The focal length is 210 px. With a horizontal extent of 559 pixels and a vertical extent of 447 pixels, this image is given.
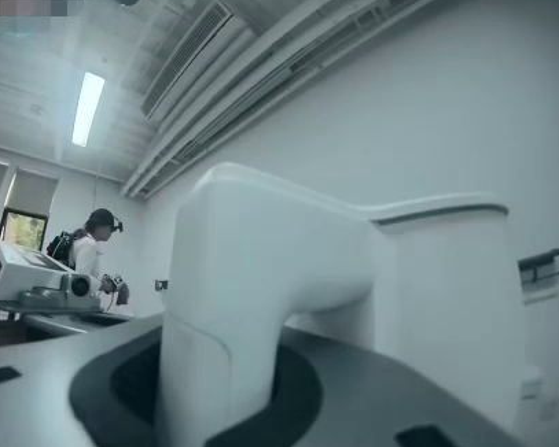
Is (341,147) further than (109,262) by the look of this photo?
No

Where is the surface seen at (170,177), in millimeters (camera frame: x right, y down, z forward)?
(-1499, -651, 2585)

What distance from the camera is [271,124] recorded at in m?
1.704

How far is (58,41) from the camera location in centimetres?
67.6

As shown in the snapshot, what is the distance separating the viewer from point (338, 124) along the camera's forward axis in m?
1.341

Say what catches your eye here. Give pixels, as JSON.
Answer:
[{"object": "white handle", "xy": [231, 314]}]

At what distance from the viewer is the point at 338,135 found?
133.4cm

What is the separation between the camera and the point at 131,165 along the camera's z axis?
8.357 feet

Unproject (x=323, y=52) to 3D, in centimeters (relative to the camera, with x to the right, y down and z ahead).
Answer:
(41.6, -128.2, 134.9)

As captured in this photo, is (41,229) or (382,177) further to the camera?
(41,229)

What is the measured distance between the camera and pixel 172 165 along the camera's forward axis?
8.274 feet

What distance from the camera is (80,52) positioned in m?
0.874

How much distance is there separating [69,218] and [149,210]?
1.349m

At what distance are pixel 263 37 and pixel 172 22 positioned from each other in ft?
2.412

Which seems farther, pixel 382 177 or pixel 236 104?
pixel 236 104

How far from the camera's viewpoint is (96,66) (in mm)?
1061

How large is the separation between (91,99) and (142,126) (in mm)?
787

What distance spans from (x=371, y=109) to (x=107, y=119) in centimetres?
260.6
